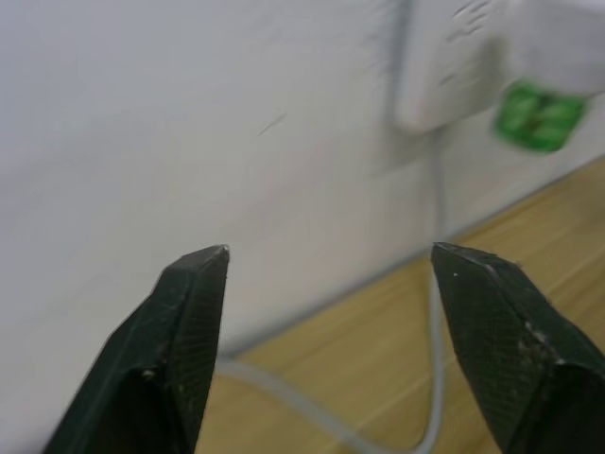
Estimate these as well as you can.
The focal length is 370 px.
Depth check: which is nearer the camera, the spot at pixel (471,47) or the spot at pixel (350,305)?
The spot at pixel (471,47) is nearer.
Distance of the spot at pixel (467,326) from the lens?
8.1 centimeters or so.
Is it the case that the spot at pixel (173,314) lies farther from the camera than the spot at pixel (434,254)? True or false?
False.
Compute the depth of the spot at pixel (388,72) in camera coordinates.
Depth: 24.0 centimeters.
How far away from the viewer does the spot at pixel (454,65) sit?
Looks like 22.8 centimeters.
